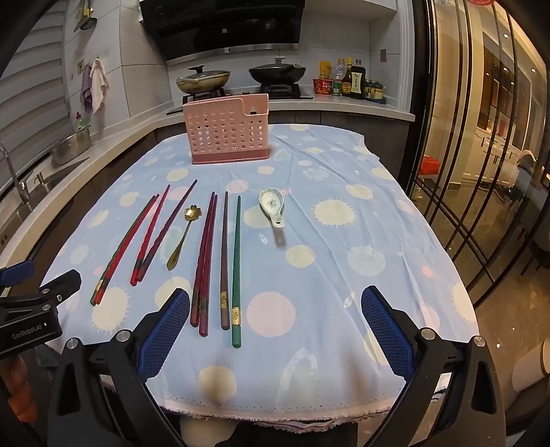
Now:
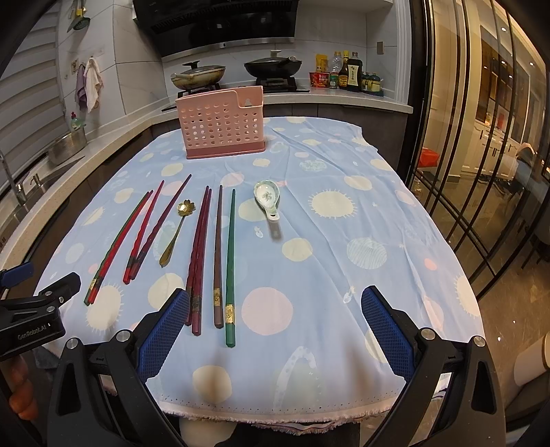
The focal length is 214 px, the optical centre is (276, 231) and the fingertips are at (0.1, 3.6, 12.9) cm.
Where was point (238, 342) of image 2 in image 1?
[243, 343]
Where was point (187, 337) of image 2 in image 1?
[193, 338]
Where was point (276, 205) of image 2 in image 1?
[280, 212]
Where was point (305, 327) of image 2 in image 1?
[307, 330]
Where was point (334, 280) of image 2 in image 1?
[335, 286]
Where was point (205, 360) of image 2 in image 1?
[211, 360]
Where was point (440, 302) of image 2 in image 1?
[436, 307]
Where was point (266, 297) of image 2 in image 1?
[270, 301]
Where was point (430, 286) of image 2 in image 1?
[427, 292]
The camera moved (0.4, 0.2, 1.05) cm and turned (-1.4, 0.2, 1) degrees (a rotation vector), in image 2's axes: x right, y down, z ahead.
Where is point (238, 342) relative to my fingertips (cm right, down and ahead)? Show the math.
Same point in image 1: (243, 343)
Lens distortion: too large to triangulate
Estimated depth ≈ 16.3 cm
Right of the camera ≈ -3.3 cm
Down from the camera ≈ 9.5 cm
Offset = (right, down, depth) - fingertips = (-3.3, 9.5, 16.3) - (0.1, 3.6, 12.9) = (-3.4, 5.9, 3.4) cm
Between the fingers? no
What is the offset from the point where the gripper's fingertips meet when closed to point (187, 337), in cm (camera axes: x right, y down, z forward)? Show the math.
Same point in image 1: (193, 338)
Lens distortion: too large to triangulate
Estimated depth ≈ 16.3 cm
Right of the camera ≈ -8.0 cm
Down from the camera ≈ 9.5 cm
Offset = (right, down, depth) - fingertips = (-8.0, 9.5, 16.3) - (0.1, 3.6, 12.9) = (-8.1, 5.9, 3.4) cm
Between the fingers? no
